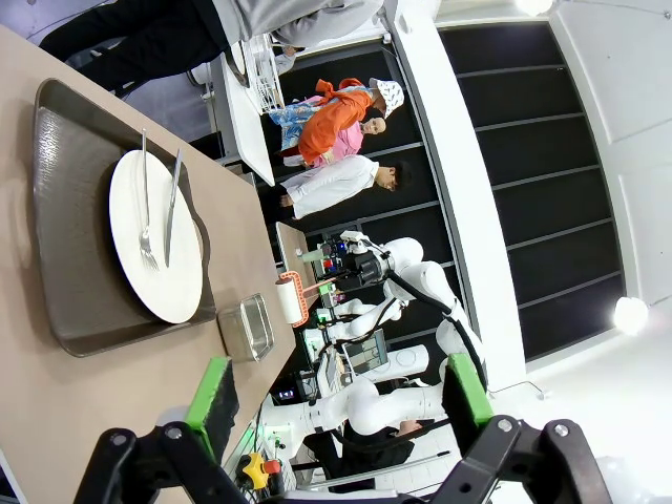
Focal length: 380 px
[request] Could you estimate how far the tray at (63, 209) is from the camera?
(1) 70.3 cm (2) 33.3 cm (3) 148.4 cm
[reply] (2)
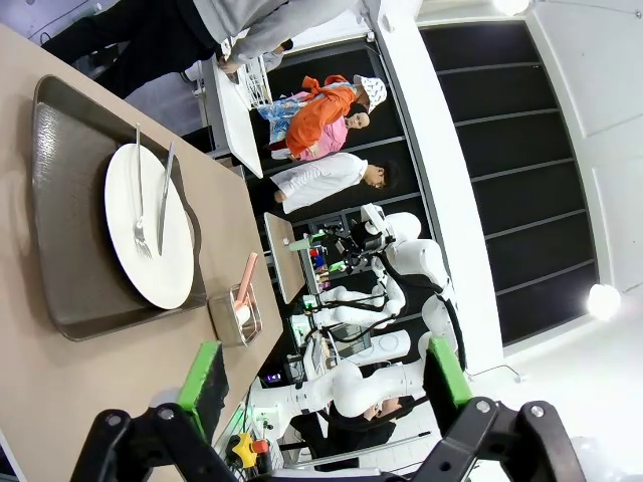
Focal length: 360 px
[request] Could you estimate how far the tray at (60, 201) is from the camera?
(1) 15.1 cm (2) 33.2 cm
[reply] (2)
